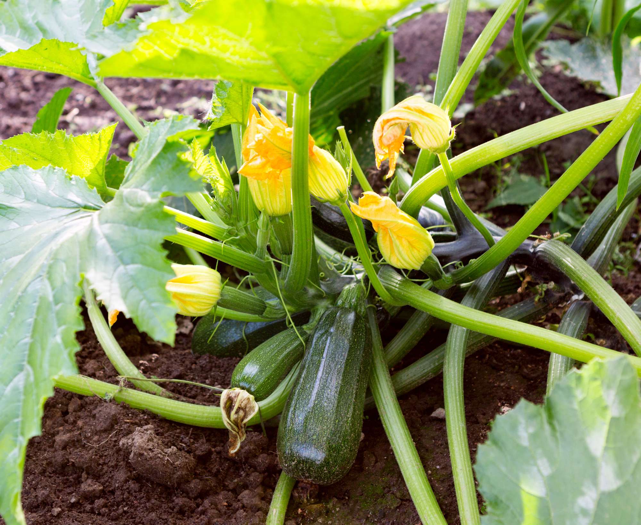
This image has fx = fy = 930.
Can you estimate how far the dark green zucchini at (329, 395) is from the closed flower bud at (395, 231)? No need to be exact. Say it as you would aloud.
Sixteen centimetres
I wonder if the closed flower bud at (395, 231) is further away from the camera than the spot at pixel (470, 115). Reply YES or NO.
NO
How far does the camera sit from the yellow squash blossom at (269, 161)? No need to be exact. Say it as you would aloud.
Seventy-three centimetres
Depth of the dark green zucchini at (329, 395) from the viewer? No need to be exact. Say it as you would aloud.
Eighty centimetres
